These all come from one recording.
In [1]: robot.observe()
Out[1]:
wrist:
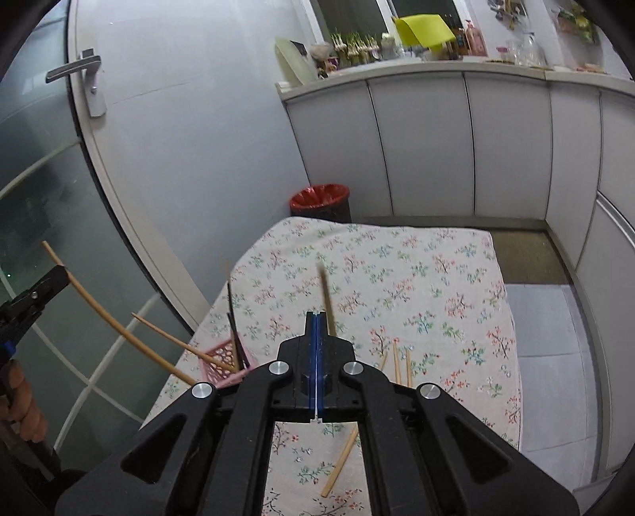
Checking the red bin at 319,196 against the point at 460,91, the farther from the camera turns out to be the red bin at 319,196.
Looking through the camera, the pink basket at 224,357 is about 328 mm away.
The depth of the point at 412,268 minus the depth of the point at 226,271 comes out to -282 mm.
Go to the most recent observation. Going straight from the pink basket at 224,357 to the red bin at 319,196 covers 888 mm.
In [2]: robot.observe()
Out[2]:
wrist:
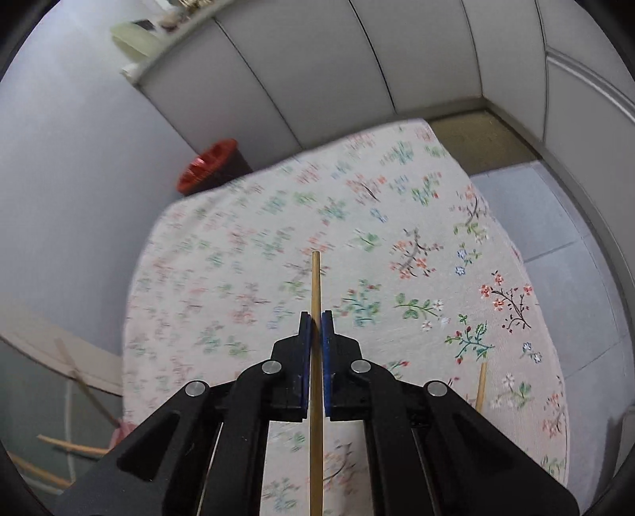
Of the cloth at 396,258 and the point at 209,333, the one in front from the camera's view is the cloth at 396,258.
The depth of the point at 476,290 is 184 mm.
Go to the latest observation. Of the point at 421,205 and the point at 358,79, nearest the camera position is the point at 421,205.
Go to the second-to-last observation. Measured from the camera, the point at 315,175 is 1159 mm away.
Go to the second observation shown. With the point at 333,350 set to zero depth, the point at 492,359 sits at 60 mm.
